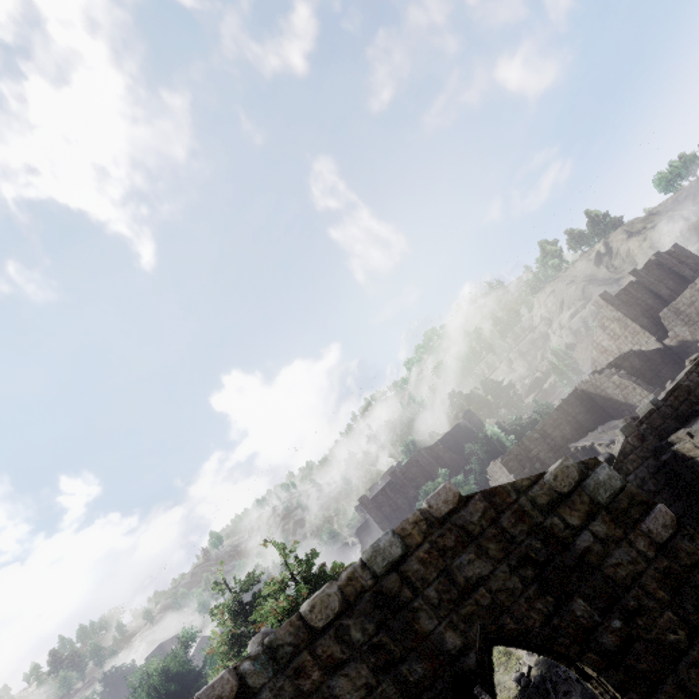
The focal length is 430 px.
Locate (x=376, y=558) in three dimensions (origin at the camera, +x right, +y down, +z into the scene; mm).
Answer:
(421, 3199, 6488)

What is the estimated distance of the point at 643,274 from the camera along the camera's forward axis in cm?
4258

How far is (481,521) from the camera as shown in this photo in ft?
22.0

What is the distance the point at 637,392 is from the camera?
31.2 metres

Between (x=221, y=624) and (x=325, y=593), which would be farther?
(x=221, y=624)

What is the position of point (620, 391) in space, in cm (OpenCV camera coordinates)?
(2087, 328, 3245)

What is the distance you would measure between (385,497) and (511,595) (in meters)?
50.1

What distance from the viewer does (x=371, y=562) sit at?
255 inches

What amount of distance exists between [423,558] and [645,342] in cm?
4222

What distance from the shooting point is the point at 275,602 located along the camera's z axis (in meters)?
12.8

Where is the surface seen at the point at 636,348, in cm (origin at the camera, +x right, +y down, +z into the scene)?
(2783, -5, 4088)

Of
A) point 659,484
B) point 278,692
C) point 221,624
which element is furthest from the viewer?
point 221,624

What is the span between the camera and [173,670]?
3241 cm

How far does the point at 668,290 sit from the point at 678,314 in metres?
7.63

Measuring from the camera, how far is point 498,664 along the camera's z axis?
21.8m

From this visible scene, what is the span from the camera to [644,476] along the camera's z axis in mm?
12830

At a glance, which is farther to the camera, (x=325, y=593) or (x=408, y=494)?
(x=408, y=494)

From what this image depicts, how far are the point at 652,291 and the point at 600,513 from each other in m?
44.2

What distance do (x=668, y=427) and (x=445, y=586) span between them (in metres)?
11.6

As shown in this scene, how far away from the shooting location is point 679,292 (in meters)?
41.9

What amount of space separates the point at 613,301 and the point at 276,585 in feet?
133

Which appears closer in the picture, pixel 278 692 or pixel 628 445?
pixel 278 692

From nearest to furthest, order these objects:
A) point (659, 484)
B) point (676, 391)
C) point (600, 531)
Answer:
point (600, 531)
point (659, 484)
point (676, 391)
